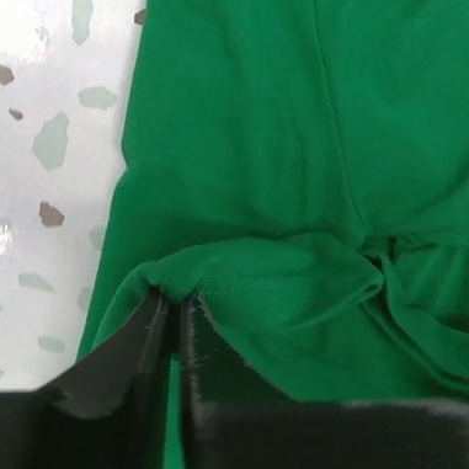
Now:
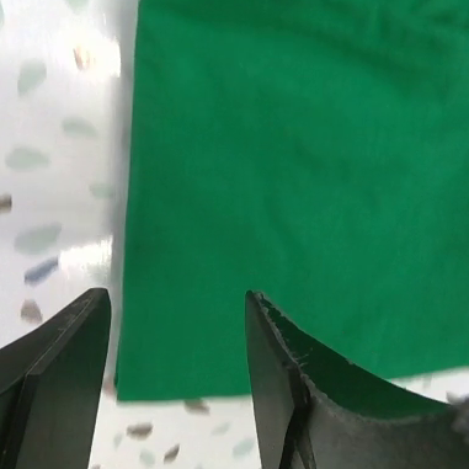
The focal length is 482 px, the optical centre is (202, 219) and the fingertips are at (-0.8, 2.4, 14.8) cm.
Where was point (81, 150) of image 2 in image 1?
[35, 303]
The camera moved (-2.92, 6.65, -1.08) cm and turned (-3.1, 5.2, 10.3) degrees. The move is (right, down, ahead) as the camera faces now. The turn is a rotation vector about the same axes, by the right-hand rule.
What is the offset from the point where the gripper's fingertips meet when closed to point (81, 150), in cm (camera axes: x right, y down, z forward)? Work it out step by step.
Same point in image 1: (35, 303)
Lens distortion: small
With the camera's turn undone = (35, 303) rotated by (3.1, -5.2, -10.3) degrees = (3, 312)
Parallax in y = 312 - 150 = 162 px
Pixels from centre = 312 - 219 = 93 px
Depth = (focal length * move down - pixels from centre * move ahead) / parallax = (482 * 6.65 - 93 * (-1.08)) / 162 = (3205.3 - (-100.44)) / 162 = 3305.74 / 162 = 20.4 cm
Right of the camera = (x - centre x) * depth / focal length = (81 - 202) * 20.4 / 482 = -5.1 cm
Down from the camera = (y - centre y) * depth / focal length = (150 - 219) * 20.4 / 482 = -2.9 cm
Offset = (right, down, depth) - fingertips = (-5.1, -2.9, 20.4) - (-0.8, 2.4, 14.8) = (-4.3, -5.3, 5.6) cm
Between the fingers? no
